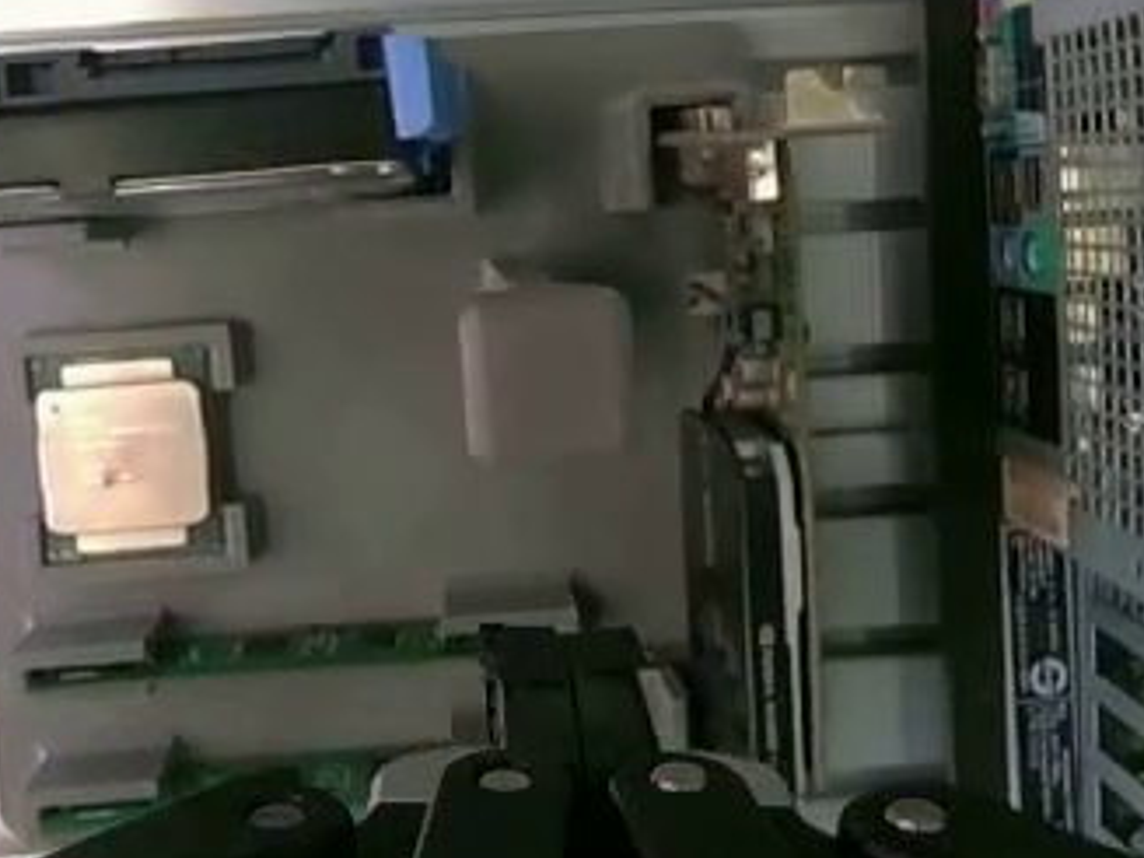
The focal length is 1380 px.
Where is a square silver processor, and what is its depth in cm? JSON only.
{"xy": [124, 443], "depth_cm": 35.6}
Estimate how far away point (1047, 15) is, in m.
0.324
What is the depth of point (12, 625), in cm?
37.0
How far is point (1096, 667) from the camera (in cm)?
33.7
